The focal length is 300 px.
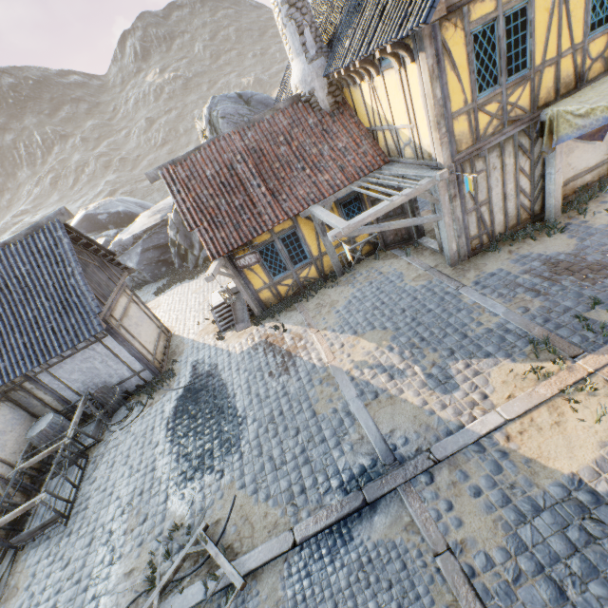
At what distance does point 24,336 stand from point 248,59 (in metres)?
91.1

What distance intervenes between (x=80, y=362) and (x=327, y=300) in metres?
8.57

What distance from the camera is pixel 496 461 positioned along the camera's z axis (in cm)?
503

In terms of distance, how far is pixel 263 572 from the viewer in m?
5.23

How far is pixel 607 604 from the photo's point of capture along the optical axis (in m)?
3.53

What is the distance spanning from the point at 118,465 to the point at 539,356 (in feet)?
35.8

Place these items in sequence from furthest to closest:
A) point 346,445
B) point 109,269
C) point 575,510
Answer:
1. point 109,269
2. point 346,445
3. point 575,510

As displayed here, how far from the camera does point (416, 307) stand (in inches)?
336

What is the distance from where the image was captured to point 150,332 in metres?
12.1

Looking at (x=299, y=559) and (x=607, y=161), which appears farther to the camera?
(x=607, y=161)

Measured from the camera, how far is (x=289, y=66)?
15500 millimetres

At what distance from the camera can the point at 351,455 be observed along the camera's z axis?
6.10m

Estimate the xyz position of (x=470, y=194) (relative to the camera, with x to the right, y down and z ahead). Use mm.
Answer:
(4503, -2964, 8211)

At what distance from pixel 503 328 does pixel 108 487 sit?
10.8 metres

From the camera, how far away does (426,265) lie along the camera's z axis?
981cm

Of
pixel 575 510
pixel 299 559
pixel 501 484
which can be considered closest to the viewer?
pixel 575 510

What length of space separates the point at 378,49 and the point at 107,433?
13278mm

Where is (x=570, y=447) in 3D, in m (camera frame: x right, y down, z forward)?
(4.17, 2.25, 4.76)

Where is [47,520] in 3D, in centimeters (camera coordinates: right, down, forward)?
(-648, 547, 769)

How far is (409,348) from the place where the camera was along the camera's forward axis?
24.8 feet

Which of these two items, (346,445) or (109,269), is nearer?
(346,445)

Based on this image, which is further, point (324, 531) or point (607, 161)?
point (607, 161)

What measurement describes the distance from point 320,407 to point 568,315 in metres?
5.74
